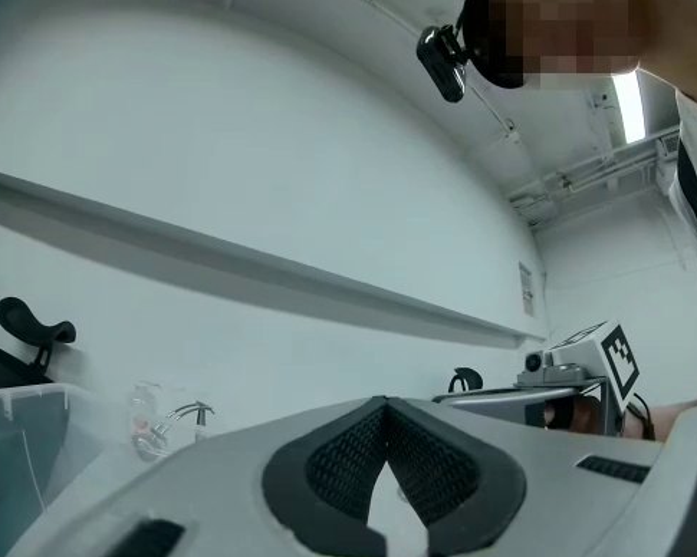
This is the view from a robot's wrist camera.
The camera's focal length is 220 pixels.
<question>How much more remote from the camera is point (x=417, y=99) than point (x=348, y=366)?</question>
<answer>49.5 centimetres.</answer>
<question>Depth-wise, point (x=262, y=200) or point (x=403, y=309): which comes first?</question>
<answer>Point (x=262, y=200).</answer>
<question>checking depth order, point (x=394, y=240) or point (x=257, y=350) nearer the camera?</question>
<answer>Point (x=257, y=350).</answer>
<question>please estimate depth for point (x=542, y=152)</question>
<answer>145.1 centimetres.</answer>
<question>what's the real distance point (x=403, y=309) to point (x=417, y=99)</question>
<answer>165.2 centimetres.</answer>
